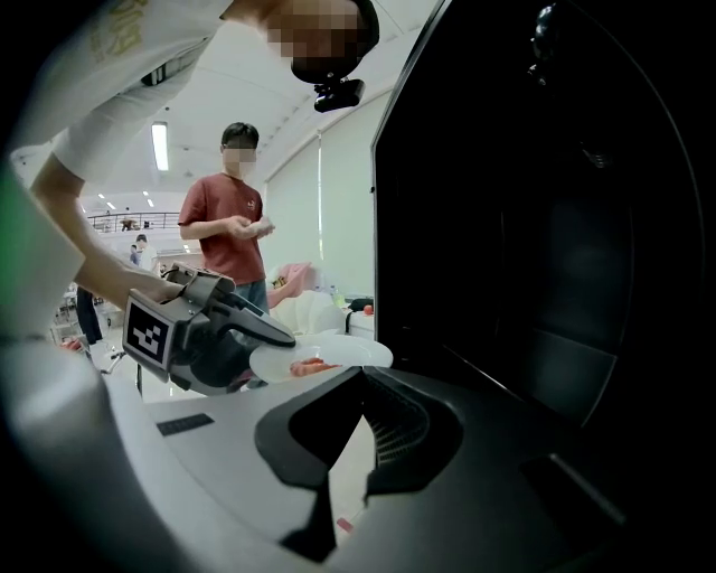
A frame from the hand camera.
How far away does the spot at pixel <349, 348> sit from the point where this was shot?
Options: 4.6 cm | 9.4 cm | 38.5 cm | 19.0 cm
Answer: 19.0 cm
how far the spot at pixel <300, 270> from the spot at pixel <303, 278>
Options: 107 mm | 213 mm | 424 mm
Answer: 107 mm
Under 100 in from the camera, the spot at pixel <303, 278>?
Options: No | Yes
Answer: Yes
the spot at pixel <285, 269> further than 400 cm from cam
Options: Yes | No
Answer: No
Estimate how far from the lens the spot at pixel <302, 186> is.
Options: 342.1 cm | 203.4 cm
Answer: 203.4 cm
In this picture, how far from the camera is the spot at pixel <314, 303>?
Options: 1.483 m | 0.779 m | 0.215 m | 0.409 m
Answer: 1.483 m
